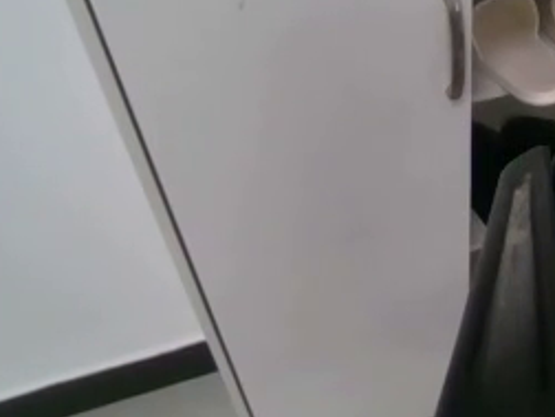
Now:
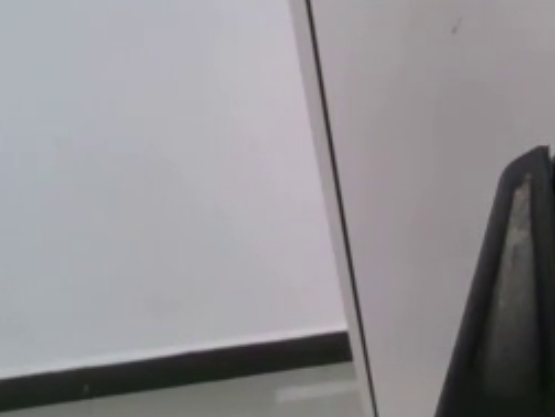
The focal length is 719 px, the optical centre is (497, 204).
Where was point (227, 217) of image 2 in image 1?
[67, 236]
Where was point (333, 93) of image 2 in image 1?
[129, 81]
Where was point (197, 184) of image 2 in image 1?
[26, 206]
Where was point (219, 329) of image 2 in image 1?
[80, 356]
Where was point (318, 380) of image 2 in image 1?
[196, 391]
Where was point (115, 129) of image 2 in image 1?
out of view
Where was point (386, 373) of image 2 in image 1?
[250, 363]
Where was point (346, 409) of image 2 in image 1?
out of view
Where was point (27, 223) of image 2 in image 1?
out of view
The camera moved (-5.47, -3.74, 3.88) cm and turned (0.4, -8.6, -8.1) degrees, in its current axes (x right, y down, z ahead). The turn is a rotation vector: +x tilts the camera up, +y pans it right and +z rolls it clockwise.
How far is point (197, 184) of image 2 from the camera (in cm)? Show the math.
Match in image 1: (26, 206)
Lens distortion: too large to triangulate
Depth by eye ≈ 91.2 cm
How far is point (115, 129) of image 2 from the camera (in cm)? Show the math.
Match in image 1: out of view, so can't triangulate
Depth by eye ≈ 82.9 cm
